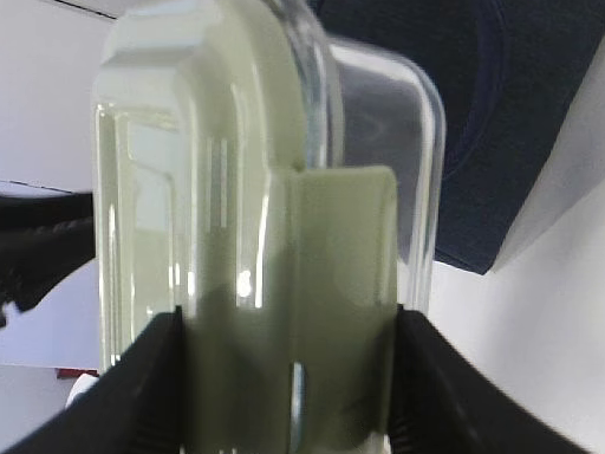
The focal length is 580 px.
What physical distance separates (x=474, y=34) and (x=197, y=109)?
258 mm

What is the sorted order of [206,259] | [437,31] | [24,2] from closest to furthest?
[206,259] → [437,31] → [24,2]

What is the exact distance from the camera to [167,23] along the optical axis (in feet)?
0.380

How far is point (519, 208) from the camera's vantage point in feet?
1.273

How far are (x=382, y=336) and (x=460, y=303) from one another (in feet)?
1.150

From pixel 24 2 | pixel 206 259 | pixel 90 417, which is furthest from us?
pixel 24 2

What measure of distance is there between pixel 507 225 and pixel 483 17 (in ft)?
0.464

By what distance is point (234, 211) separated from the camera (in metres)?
0.097

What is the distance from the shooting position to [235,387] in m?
0.099

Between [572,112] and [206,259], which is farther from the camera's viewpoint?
[572,112]

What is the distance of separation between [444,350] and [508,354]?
0.321 m

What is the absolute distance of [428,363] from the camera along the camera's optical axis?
92 millimetres

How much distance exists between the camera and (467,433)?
0.075 meters

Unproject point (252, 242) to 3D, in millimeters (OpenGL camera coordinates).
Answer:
(-8, -3, -94)

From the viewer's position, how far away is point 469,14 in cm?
31.2

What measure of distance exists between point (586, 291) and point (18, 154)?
3.310ft

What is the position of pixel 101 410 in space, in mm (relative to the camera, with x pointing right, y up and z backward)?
(-27, -25, -79)

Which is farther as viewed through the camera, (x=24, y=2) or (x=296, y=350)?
(x=24, y=2)

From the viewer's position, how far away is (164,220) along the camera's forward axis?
12.1cm

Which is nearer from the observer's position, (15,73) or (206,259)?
(206,259)

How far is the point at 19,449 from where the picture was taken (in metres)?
0.070

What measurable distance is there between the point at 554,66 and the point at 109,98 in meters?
0.294

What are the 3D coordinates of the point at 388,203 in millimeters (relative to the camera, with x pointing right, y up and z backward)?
(15, 4, -100)
